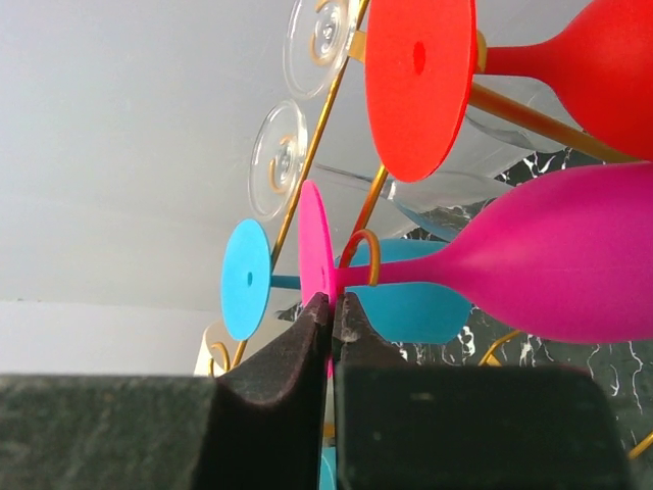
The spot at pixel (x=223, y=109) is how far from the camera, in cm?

About 43.5 centimetres.

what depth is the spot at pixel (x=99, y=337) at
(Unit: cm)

It's roughly 89.3 centimetres from the lens.

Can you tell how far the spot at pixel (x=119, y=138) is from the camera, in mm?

473 millimetres or so.

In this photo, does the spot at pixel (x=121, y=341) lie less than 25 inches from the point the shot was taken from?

No.

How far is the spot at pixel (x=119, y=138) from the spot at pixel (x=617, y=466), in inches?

I get 20.4 inches.

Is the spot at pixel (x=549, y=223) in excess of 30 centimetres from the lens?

No.

